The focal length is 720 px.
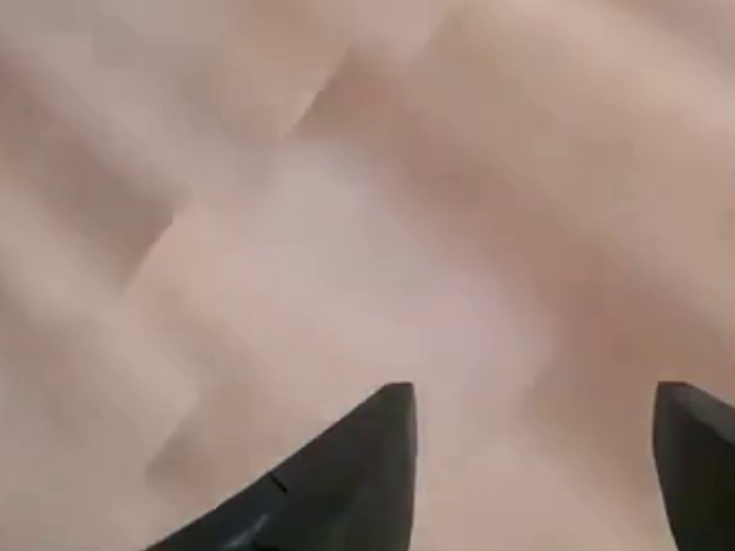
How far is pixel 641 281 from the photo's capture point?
0.669 feet

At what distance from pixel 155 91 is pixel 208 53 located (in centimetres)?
2.5

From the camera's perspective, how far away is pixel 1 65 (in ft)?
1.006

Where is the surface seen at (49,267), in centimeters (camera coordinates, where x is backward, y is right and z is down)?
(-28.7, -11.6, -0.3)

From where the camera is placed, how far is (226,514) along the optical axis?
6.8 cm

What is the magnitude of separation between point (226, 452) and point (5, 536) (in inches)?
3.77

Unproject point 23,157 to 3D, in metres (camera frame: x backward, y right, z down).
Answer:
(-0.297, -0.129, -0.045)

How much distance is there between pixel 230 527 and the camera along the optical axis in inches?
2.55

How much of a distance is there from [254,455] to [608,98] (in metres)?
0.163

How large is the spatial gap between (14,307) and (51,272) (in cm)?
2.1

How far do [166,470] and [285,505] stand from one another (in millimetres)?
205

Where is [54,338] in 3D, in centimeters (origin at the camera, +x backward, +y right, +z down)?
(-28.2, -11.3, 2.3)

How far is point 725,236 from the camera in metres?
0.196

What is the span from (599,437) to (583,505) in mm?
21

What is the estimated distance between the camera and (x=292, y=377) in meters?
0.244

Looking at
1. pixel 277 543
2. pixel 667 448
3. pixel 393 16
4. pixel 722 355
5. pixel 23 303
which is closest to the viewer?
pixel 277 543

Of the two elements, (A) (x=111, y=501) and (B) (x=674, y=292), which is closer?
(B) (x=674, y=292)

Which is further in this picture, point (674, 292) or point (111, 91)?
point (111, 91)

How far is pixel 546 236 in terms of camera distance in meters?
0.216

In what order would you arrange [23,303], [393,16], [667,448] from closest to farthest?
[667,448] → [393,16] → [23,303]

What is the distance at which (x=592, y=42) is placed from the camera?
0.713ft

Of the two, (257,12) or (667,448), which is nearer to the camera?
(667,448)

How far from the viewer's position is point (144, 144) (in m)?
0.277
